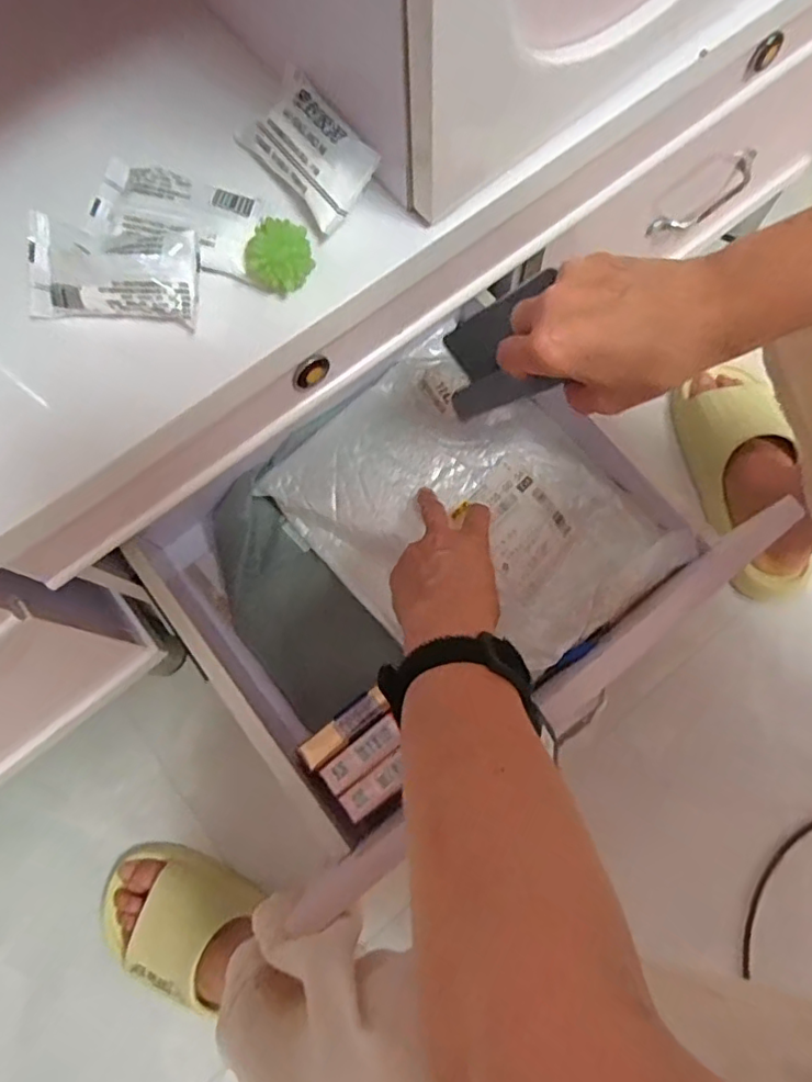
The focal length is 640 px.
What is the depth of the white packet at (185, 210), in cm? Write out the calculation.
Edge pixels: (98, 189), (248, 242)
Real size ≈ 8.5 cm
Size in the image = √((248 − 98)² + (242 − 189)²) = 159 px
Distance = focal length × real size / size in the image = 640 × 8.5 / 159 = 34.2 cm
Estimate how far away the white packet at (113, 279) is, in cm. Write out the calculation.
Edge pixels: (28, 265), (198, 278)
Real size ≈ 8.8 cm
Size in the image = √((198 − 28)² + (278 − 265)²) = 170 px
Distance = focal length × real size / size in the image = 640 × 8.8 / 170 = 33.1 cm
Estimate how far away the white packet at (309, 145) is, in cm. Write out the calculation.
Edge pixels: (258, 118), (348, 215)
Real size ≈ 7.3 cm
Size in the image = √((348 − 258)² + (215 − 118)²) = 132 px
Distance = focal length × real size / size in the image = 640 × 7.3 / 132 = 35.4 cm
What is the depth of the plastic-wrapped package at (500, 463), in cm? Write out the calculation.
Edge pixels: (365, 389), (593, 634)
Real size ≈ 27.4 cm
Size in the image = √((593 − 365)² + (634 − 389)²) = 335 px
Distance = focal length × real size / size in the image = 640 × 27.4 / 335 = 52.3 cm
